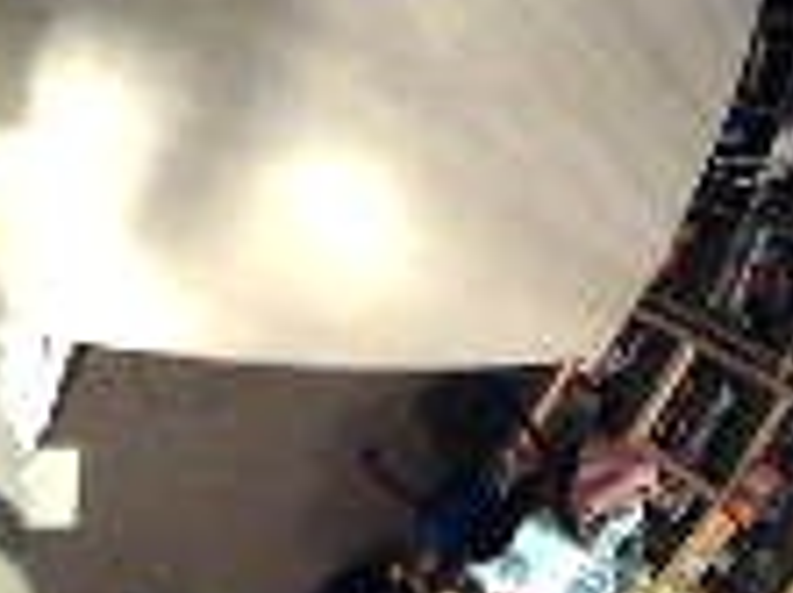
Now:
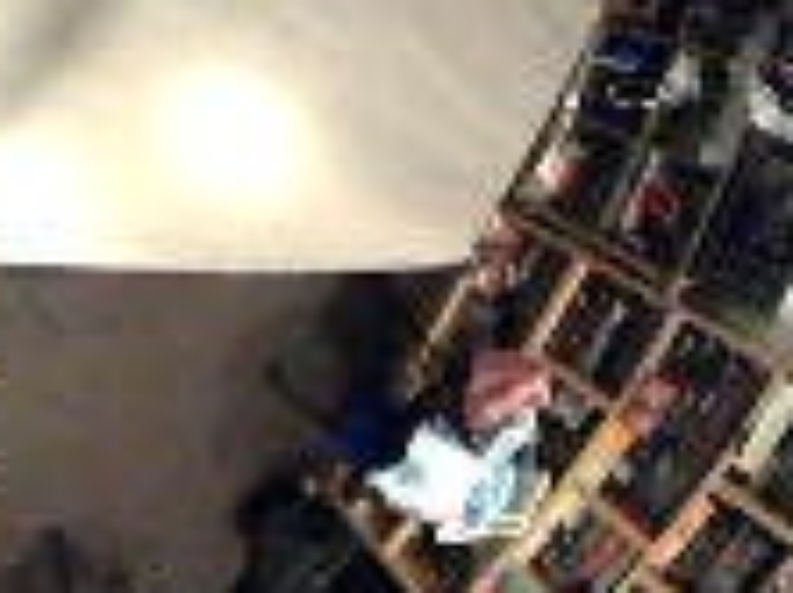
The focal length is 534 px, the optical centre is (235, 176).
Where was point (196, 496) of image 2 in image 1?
[278, 578]
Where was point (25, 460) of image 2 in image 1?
[111, 531]
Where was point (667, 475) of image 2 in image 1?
[768, 565]
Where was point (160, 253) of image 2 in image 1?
[320, 346]
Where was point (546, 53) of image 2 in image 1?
[693, 148]
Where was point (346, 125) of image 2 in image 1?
[504, 216]
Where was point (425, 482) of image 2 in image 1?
[527, 575]
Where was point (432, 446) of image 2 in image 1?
[537, 538]
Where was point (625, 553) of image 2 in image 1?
out of view
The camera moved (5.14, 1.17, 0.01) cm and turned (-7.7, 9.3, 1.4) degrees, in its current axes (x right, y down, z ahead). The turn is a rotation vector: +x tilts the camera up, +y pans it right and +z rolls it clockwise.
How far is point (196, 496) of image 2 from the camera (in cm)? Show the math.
In image 1: (278, 578)
Lens distortion: too large to triangulate
Depth: about 175.8 cm
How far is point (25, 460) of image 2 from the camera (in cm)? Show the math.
In image 1: (111, 531)
Lens distortion: too large to triangulate
Depth: about 133.9 cm
